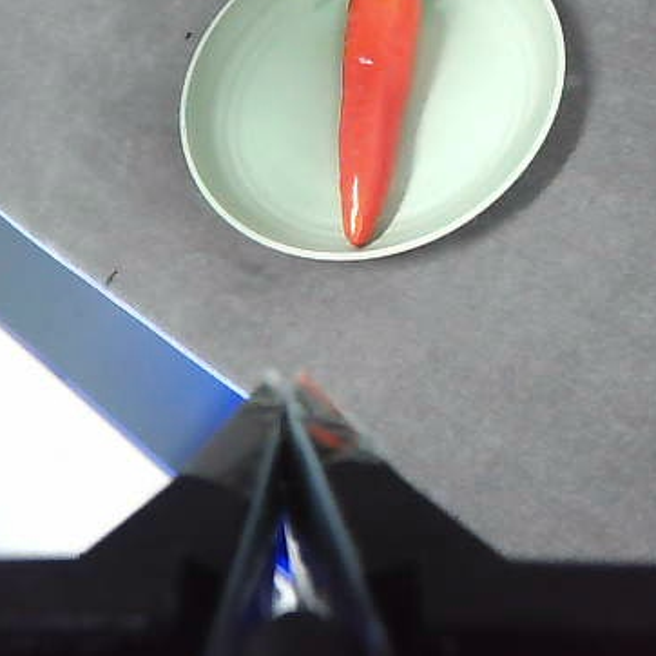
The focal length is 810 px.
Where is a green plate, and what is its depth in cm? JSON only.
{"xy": [261, 89], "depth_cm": 46.5}
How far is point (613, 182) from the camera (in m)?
0.382
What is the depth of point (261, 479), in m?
0.099
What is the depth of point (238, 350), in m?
0.408
